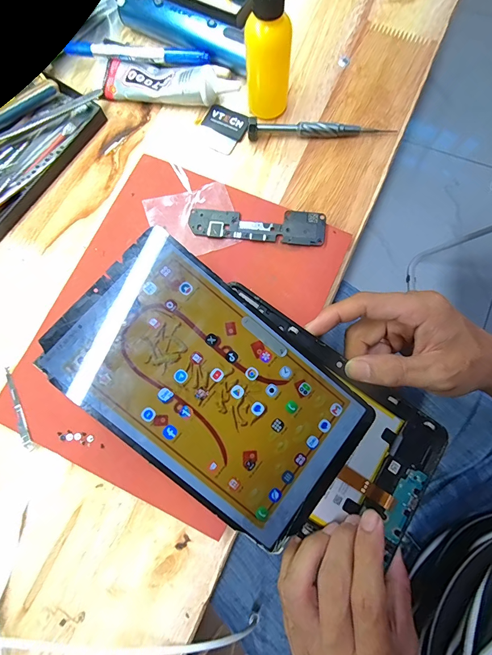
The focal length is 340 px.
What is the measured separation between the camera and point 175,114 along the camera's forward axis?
311 millimetres

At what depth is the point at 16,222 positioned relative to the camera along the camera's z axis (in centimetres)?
29.5

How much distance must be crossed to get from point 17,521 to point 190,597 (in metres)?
0.134

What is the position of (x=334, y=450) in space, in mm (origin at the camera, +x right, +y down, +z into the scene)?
(61, 85, 232)

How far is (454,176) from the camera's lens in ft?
3.601

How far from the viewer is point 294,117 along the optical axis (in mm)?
304

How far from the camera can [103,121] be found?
0.312 meters

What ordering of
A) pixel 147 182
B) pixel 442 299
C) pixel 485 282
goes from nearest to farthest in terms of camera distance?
pixel 442 299 < pixel 147 182 < pixel 485 282

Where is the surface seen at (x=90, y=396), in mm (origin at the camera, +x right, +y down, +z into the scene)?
(-96, 43, 208)

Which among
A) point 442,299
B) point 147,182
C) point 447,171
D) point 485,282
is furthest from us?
point 447,171

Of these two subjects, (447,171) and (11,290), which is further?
(447,171)

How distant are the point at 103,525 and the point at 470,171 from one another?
4.429 ft

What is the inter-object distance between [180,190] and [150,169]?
0.035 m

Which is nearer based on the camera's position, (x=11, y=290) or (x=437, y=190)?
(x=11, y=290)

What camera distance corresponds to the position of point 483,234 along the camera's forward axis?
0.942 metres

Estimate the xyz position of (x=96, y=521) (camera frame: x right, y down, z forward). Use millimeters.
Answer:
(-106, 138, 239)

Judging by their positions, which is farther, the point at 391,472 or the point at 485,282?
the point at 485,282

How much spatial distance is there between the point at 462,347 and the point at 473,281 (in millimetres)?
938

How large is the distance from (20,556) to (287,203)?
13.16 inches

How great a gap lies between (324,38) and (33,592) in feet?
1.703

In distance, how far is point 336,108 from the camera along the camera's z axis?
30.6 cm

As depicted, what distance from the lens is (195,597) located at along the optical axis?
22.8cm

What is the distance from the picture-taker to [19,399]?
0.254 metres
